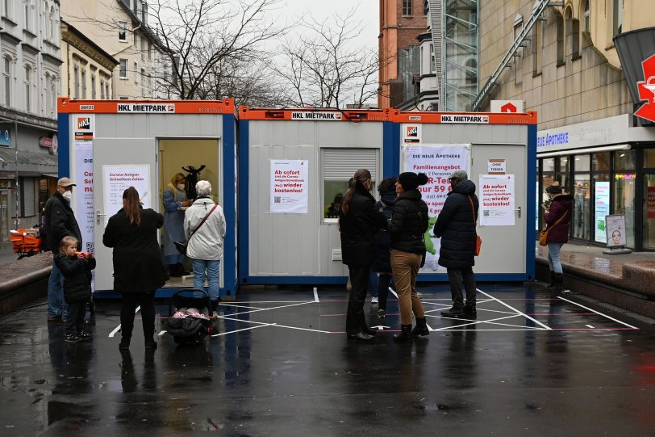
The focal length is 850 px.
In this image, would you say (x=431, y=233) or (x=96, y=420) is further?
(x=431, y=233)

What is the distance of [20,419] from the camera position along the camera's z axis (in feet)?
19.9

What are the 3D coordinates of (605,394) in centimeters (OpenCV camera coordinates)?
(218, 138, 669)

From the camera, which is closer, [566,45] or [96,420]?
[96,420]

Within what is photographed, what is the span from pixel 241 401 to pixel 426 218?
3.42 meters

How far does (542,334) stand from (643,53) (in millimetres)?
11600

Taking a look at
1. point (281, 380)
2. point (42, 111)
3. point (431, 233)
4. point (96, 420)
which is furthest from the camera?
point (42, 111)

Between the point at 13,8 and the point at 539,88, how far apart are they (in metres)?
21.8

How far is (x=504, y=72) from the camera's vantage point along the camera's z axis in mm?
32656

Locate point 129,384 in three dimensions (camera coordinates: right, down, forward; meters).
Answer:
(-1.66, 1.38, 7.14)

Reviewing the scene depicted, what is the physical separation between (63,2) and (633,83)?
39.0m

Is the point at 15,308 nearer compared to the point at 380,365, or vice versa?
the point at 380,365

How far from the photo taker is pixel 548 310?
11.1m

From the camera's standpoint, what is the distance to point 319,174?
524 inches

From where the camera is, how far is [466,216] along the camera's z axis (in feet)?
33.9

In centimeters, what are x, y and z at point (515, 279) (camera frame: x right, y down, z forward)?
(305, 98, 1388)

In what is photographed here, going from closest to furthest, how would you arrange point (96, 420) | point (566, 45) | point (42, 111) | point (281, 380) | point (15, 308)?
1. point (96, 420)
2. point (281, 380)
3. point (15, 308)
4. point (566, 45)
5. point (42, 111)

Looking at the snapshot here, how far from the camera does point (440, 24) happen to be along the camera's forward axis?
141 ft

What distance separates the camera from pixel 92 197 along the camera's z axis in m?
12.1

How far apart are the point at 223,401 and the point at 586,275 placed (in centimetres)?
763

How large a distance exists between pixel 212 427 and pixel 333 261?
760 cm

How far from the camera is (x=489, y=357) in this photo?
8125 mm

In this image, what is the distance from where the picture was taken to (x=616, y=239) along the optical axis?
19344mm
